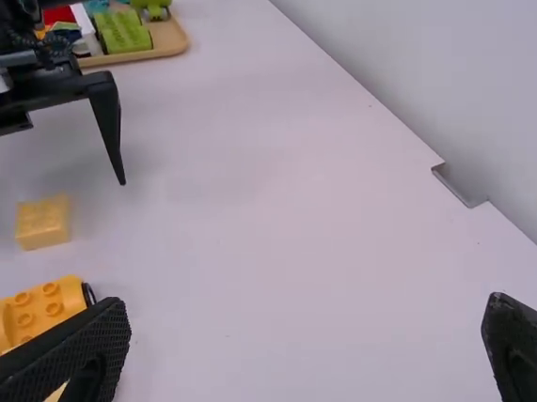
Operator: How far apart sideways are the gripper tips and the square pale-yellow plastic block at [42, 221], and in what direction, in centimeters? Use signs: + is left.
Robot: 20.6
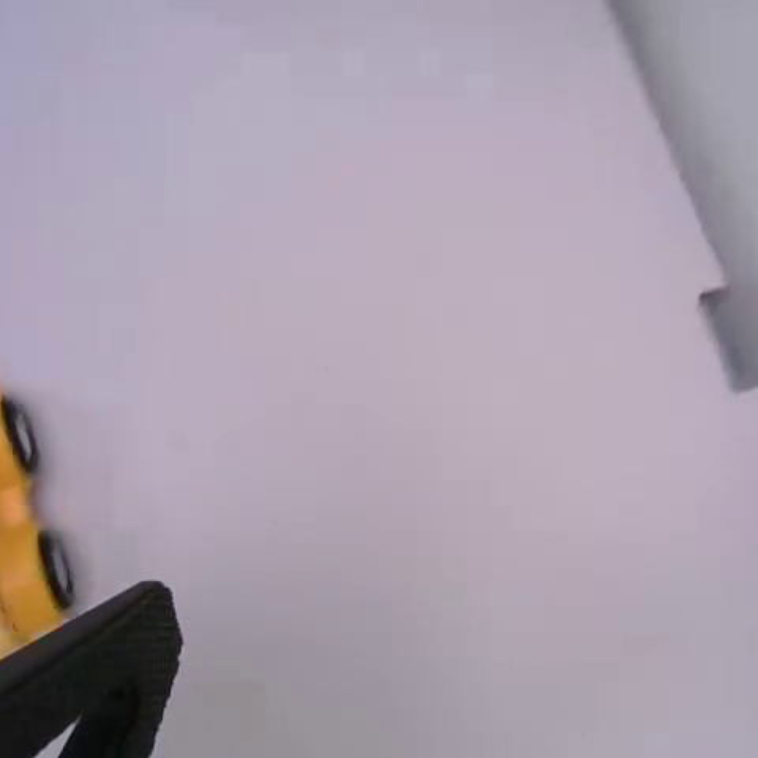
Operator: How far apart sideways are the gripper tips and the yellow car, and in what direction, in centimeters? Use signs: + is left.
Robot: 13.9
